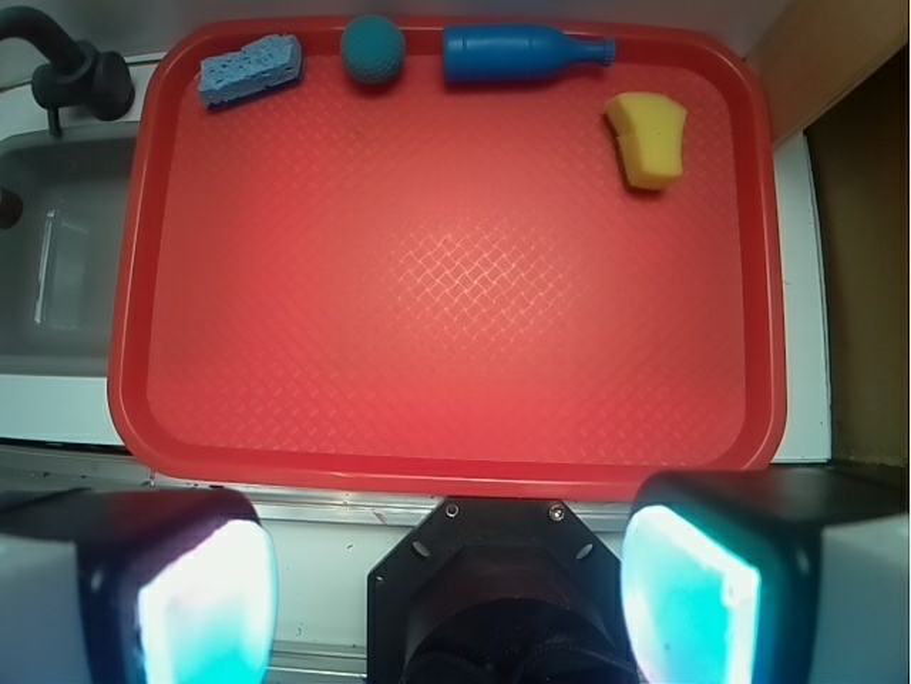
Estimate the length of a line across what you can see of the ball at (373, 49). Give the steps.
Physical span ≈ 3.9 cm
Endpoints: (342, 49), (403, 49)
Span in pixels = 403 - 342 = 61 px
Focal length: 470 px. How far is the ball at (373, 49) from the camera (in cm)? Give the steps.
Depth = focal length × physical span / span in pixels = 470 × 3.9 / 61 = 30.0 cm
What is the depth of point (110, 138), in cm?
31.6
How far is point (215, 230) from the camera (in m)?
0.303
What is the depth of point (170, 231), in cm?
30.4
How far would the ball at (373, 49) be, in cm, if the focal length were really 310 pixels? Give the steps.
Depth = focal length × physical span / span in pixels = 310 × 3.9 / 61 = 19.8 cm
